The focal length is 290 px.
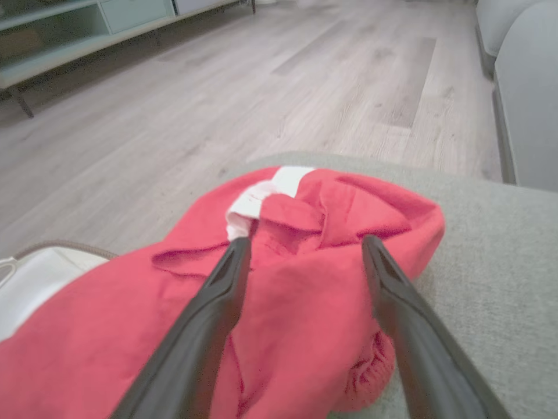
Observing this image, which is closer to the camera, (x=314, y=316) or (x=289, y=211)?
(x=314, y=316)

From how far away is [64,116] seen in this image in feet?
4.196

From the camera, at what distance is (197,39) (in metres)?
2.047

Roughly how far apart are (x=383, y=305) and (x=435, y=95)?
142.3 centimetres

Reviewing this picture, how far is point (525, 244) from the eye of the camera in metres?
0.190

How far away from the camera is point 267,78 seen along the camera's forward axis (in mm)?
1448

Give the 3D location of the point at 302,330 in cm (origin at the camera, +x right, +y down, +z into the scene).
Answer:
(1.0, 5.1, 11.5)

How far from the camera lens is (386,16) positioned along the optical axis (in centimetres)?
236.1

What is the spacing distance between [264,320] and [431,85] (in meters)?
1.533

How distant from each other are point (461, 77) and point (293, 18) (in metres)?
1.561

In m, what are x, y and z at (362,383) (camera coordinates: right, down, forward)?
(0.038, 0.080, 0.122)

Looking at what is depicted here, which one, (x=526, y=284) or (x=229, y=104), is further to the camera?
(x=229, y=104)

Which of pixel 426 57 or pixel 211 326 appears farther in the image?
pixel 426 57

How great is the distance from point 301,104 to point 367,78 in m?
0.425

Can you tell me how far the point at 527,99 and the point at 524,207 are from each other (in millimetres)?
784

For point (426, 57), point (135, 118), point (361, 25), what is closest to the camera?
point (135, 118)

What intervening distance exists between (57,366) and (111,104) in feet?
4.831

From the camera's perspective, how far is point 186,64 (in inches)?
65.20

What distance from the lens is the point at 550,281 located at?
0.165 metres

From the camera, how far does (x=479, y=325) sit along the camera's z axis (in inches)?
5.94

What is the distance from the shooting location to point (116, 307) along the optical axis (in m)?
0.157

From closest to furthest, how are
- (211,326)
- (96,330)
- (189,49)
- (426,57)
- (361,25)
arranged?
(211,326) < (96,330) < (426,57) < (189,49) < (361,25)

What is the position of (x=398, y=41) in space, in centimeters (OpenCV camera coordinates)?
(78.6, -111.2, 183.8)
